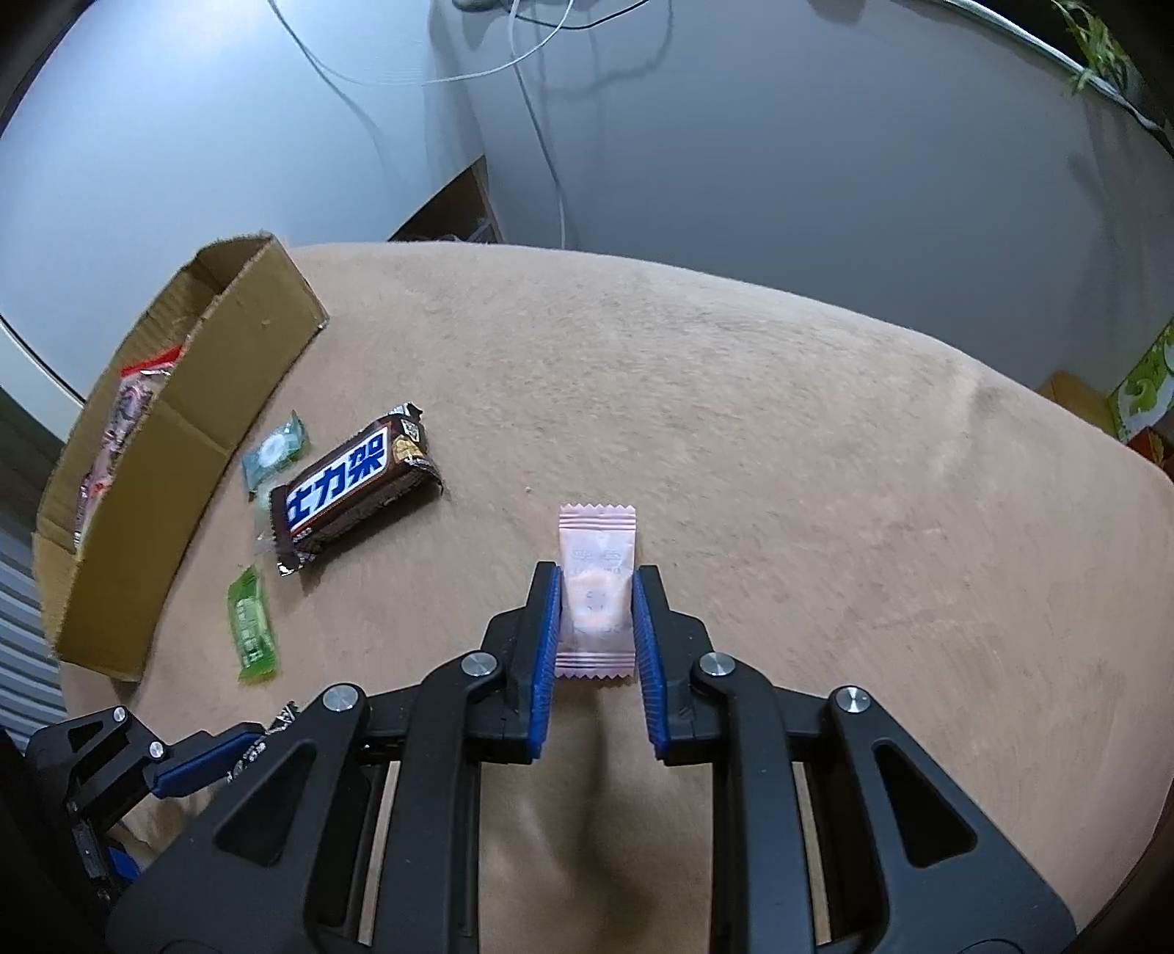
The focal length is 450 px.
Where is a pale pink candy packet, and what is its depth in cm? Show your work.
Position in the image: (596, 587)
Edge pixels: (595, 678), (597, 504)
Size in the image = sqrt((597 - 595)^2 + (678 - 504)^2) = 174 px
Actual size: about 5.2 cm
Depth = focal length * actual size / size in the image = 450 * 5.2 / 174 = 13.4 cm
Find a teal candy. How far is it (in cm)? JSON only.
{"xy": [276, 459], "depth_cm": 17.3}
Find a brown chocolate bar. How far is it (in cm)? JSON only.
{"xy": [351, 489], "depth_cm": 14.2}
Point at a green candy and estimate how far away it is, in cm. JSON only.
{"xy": [250, 624], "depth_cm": 13.8}
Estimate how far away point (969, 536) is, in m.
0.119
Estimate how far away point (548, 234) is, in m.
0.697
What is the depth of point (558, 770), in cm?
11.0
